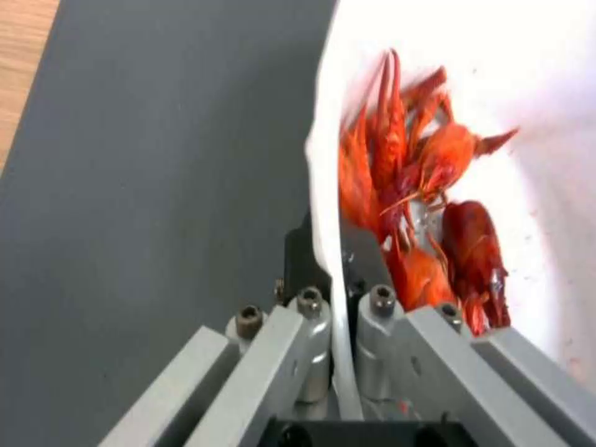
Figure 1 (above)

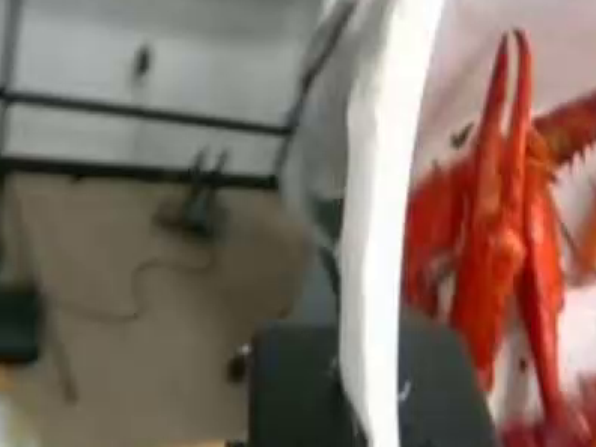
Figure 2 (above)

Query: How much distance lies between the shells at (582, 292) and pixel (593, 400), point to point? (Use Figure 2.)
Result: Around 1.0 inches.
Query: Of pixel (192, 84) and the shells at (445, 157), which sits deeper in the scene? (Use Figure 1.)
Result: Pixel (192, 84).
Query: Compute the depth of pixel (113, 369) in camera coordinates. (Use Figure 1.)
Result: Around 5.5 inches.
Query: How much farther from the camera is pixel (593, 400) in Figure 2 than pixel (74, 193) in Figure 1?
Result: 1.9 inches.
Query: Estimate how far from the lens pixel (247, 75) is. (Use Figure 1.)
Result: Around 8.3 inches.
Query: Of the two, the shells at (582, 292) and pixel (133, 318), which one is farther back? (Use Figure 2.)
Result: Pixel (133, 318).
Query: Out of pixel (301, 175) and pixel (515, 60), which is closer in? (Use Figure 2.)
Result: Pixel (515, 60).
